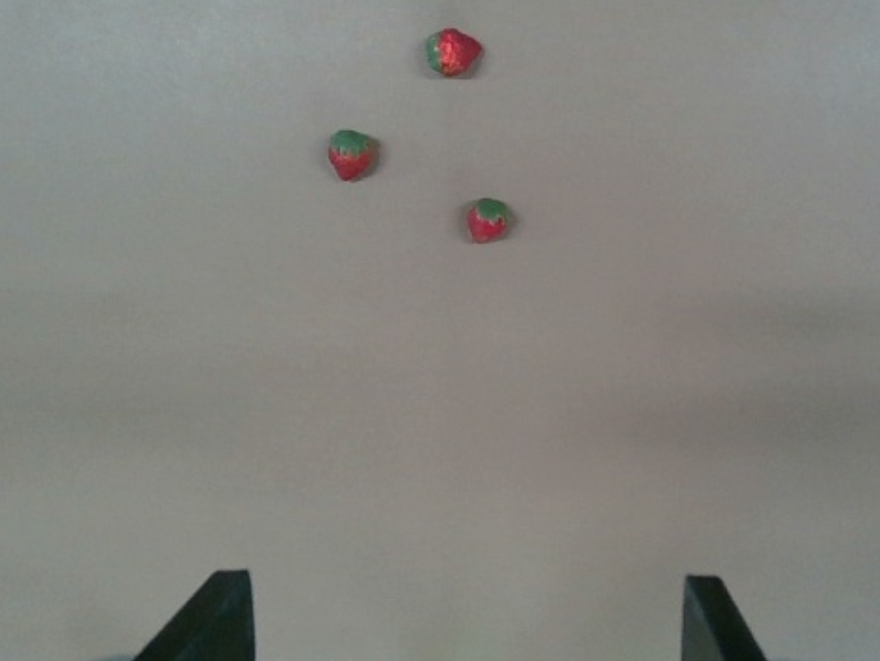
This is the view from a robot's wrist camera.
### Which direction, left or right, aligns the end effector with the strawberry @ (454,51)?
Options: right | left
left

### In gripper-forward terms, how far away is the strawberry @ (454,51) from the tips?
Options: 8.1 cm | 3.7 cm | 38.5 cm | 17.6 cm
38.5 cm

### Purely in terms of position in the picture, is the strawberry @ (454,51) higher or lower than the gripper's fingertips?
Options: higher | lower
higher

